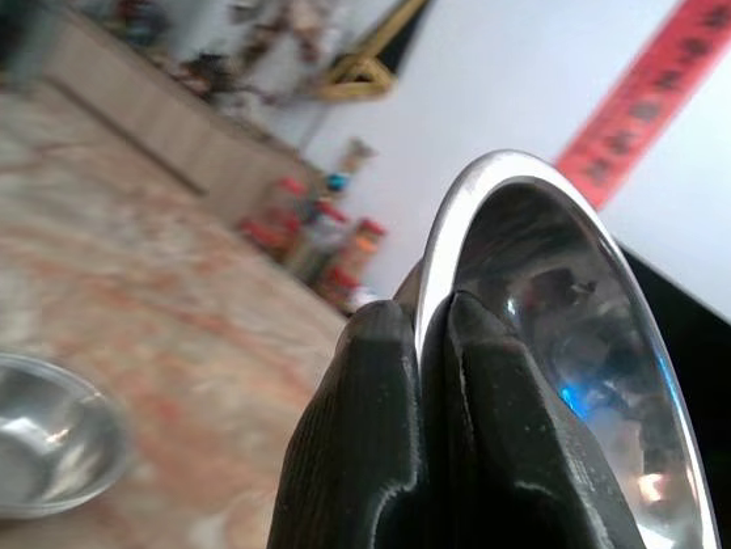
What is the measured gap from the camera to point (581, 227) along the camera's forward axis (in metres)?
0.18

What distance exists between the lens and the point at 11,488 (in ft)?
0.99

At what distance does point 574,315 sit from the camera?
0.20 m

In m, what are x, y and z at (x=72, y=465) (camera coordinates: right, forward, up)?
(-0.173, 0.314, -0.113)

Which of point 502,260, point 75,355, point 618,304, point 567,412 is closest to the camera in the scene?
point 567,412

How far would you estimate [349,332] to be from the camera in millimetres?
78

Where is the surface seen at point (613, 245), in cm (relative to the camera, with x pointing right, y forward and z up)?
(9.2, 19.4, 1.1)

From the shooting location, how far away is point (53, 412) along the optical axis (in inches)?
13.51

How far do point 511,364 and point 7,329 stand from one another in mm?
494

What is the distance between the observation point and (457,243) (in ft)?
0.33

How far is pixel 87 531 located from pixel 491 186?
1.072ft

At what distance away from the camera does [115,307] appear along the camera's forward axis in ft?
1.93

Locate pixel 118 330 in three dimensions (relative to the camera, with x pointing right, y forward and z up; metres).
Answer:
(-0.253, 0.547, -0.058)

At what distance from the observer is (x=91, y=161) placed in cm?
101.1

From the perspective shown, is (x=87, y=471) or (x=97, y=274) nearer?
(x=87, y=471)

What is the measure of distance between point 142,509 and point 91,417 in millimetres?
74

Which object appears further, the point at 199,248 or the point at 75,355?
the point at 199,248

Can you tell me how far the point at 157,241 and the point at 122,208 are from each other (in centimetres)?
10.2

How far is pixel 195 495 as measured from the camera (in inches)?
15.80

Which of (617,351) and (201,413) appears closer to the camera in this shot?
(617,351)

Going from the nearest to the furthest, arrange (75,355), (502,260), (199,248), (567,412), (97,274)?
(567,412)
(502,260)
(75,355)
(97,274)
(199,248)

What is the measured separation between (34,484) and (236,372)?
0.32 metres
